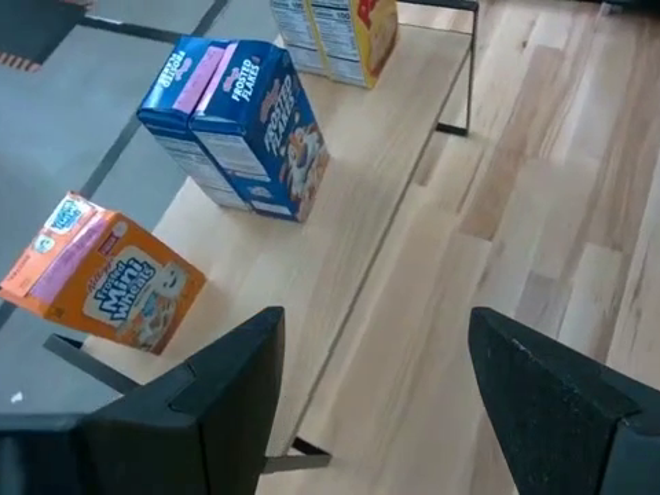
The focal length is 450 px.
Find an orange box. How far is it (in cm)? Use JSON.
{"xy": [99, 279], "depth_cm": 26.6}
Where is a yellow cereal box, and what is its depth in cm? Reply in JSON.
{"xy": [337, 32], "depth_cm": 36.2}
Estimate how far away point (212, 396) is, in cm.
6.4
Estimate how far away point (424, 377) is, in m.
0.441
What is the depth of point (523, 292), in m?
0.455
